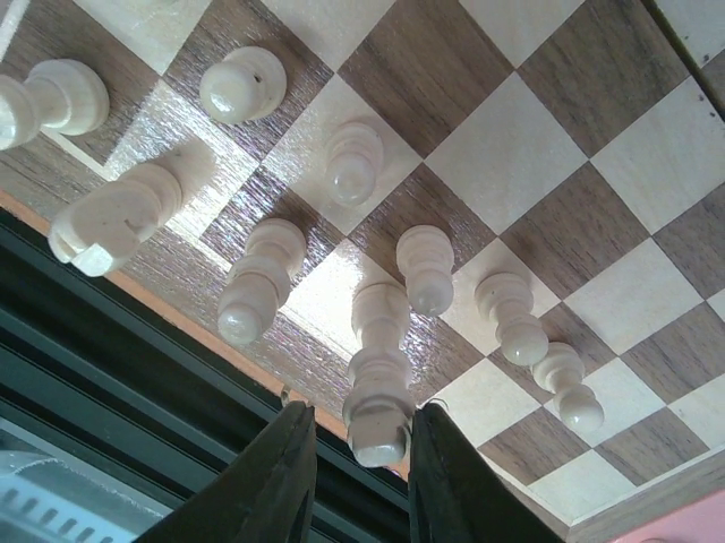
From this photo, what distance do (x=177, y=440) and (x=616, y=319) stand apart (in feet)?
0.62

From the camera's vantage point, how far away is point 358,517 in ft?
0.77

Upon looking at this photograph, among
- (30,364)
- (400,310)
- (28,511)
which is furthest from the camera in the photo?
(28,511)

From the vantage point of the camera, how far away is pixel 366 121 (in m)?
0.11

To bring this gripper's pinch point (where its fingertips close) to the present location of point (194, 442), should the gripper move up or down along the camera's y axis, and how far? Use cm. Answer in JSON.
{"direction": "down", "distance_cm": 4.6}

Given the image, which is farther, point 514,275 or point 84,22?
point 514,275

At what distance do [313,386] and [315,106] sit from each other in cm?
9.1

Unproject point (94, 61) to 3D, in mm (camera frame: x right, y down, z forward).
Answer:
(-65, -51, 106)

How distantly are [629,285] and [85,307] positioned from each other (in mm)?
211

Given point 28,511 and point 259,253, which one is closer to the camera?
point 259,253

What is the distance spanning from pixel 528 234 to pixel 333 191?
61 millimetres

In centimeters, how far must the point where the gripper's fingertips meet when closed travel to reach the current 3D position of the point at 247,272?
4.4

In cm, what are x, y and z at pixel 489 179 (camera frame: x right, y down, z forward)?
(3.3, -2.4, 11.7)

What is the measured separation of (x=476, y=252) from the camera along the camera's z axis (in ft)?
0.42

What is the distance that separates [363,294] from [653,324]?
0.09 meters

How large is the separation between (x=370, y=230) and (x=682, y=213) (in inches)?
3.35

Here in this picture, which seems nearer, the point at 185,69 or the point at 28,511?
the point at 185,69

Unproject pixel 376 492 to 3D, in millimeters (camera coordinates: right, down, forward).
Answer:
(7, 122, 243)

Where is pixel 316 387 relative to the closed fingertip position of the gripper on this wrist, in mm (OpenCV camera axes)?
(-17, 6, 57)

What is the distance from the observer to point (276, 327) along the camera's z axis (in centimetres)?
14.2

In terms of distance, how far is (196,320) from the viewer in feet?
0.46

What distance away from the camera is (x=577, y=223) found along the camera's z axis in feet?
0.40

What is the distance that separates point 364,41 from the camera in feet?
0.34

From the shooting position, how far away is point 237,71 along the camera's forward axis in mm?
84

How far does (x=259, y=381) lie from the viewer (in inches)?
6.97

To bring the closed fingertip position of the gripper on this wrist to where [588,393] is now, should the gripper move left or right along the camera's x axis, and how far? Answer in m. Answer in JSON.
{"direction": "right", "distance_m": 0.062}

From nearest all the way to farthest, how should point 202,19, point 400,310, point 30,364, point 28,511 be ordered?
point 202,19, point 400,310, point 30,364, point 28,511
